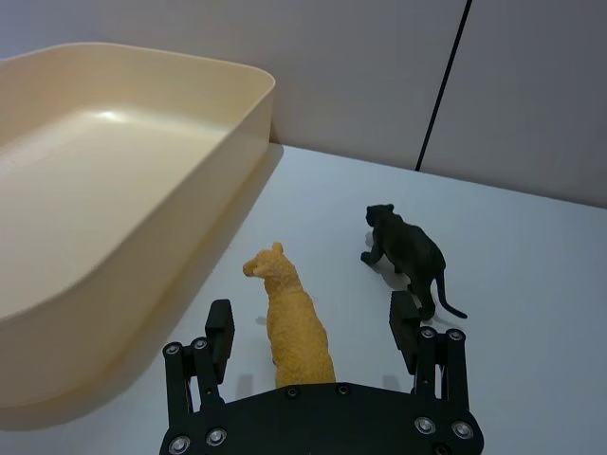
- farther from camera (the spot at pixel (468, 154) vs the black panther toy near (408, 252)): The spot at pixel (468, 154).
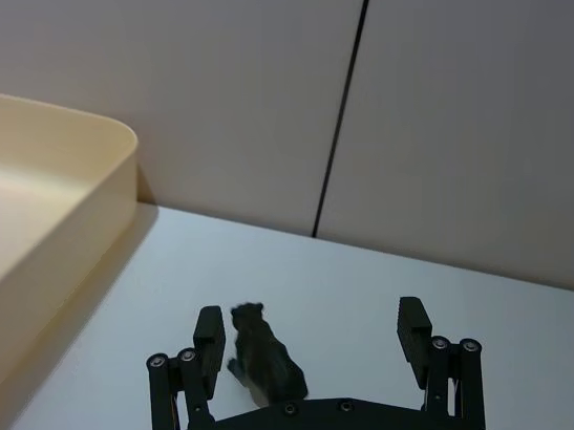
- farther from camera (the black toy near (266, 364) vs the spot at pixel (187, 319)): The spot at pixel (187, 319).
